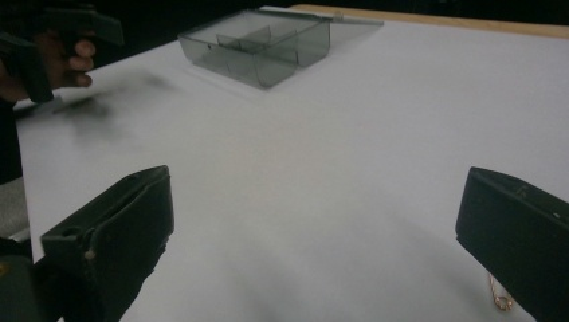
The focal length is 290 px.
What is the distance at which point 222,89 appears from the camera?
35.4 cm

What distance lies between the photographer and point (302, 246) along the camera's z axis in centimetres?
17.1

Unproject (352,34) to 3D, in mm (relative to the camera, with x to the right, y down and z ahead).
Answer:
(102, -188, 428)

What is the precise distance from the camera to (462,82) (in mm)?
280

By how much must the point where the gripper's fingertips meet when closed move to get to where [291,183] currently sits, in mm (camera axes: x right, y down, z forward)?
(-3, 7, 101)

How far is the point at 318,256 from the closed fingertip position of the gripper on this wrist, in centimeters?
6.9

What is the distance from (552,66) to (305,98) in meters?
0.235

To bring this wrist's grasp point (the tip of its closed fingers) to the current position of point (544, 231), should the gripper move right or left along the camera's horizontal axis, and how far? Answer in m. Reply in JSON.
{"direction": "right", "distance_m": 0.049}

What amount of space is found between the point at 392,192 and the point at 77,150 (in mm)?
306

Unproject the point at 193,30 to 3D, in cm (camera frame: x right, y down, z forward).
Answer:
(-13.3, -19.5, 43.0)

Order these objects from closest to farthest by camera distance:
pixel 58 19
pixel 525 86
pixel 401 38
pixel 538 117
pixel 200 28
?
pixel 538 117
pixel 525 86
pixel 58 19
pixel 401 38
pixel 200 28

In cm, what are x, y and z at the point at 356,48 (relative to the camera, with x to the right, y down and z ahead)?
(9.6, -14.9, 38.3)

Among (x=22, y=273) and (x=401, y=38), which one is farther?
(x=401, y=38)

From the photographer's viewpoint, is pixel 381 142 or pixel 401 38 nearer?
pixel 381 142

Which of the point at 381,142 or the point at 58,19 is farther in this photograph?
the point at 58,19

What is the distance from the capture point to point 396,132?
23.8 cm

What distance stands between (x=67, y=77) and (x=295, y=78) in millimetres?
287

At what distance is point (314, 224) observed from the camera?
0.181 metres

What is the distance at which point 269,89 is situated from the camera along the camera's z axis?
33.4 cm

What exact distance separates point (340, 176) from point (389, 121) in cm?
7.9

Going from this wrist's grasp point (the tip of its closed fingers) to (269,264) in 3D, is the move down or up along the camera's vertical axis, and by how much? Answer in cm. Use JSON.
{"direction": "down", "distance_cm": 5.0}

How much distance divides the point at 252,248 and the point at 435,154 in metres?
0.145

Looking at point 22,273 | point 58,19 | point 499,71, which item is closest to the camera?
point 22,273

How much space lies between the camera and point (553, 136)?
205 mm

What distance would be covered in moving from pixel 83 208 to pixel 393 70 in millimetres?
326

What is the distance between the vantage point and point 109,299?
0.060 metres

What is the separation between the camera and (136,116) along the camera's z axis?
0.337 m
